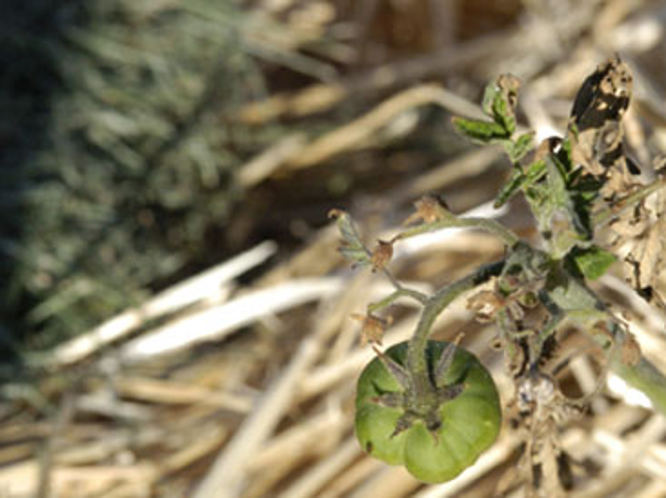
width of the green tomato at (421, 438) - 3.3 centimetres
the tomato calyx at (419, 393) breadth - 2.1 centimetres
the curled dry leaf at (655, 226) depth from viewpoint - 35.8 centimetres
